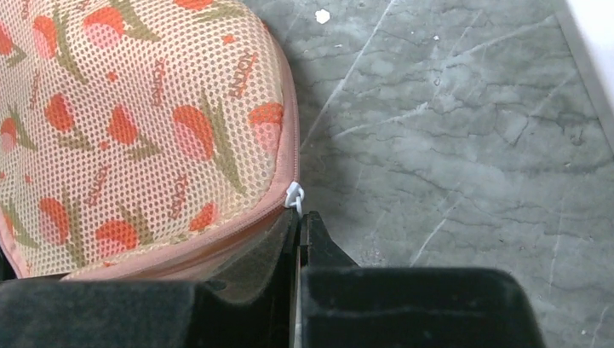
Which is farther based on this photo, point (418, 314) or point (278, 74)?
point (278, 74)

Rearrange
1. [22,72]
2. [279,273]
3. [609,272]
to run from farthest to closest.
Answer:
[22,72], [609,272], [279,273]

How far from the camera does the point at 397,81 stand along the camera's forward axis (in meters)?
0.162

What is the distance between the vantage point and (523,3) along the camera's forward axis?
13.7 centimetres

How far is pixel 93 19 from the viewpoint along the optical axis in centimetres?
19.2

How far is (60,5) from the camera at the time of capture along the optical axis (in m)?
0.202

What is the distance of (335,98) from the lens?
17.7 cm

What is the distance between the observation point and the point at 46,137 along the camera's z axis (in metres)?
0.204

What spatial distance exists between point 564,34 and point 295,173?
111 millimetres

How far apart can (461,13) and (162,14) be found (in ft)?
0.445

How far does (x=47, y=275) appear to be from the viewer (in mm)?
194

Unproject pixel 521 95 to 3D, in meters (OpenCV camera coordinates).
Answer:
(0.083, -0.030, 0.139)

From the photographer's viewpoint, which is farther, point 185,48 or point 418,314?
point 185,48

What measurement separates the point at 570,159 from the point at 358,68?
94 millimetres

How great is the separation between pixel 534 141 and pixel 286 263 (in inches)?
4.32

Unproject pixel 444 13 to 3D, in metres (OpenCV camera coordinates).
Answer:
(0.057, -0.066, 0.150)

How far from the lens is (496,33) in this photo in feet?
0.466

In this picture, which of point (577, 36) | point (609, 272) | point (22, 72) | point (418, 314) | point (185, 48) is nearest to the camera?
point (418, 314)

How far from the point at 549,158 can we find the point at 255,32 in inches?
5.16

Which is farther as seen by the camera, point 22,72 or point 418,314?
point 22,72

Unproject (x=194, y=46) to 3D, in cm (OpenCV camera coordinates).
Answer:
(-5.0, -5.7, 16.7)

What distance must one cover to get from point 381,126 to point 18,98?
211 mm

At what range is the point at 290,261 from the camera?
3.70 inches
